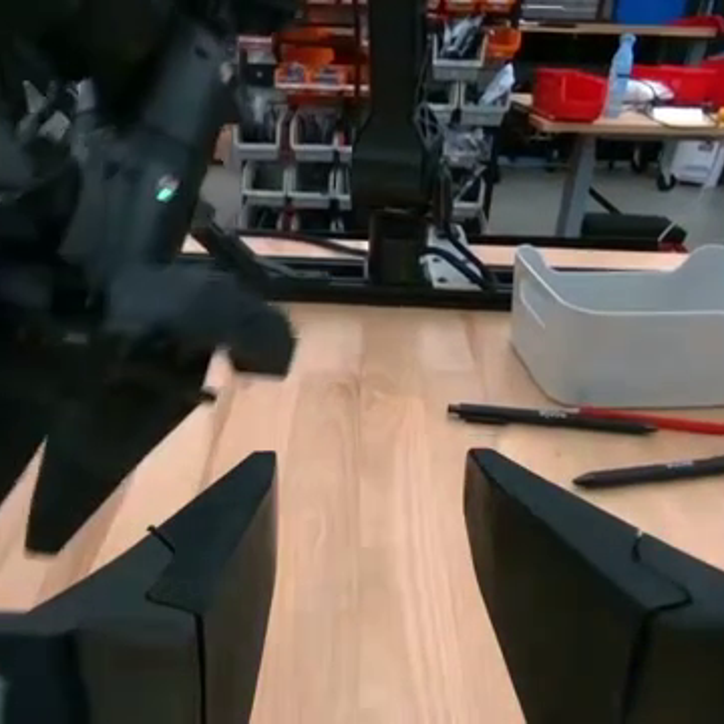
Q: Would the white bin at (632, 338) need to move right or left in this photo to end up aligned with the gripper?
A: left
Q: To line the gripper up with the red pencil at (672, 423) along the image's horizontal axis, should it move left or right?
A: right
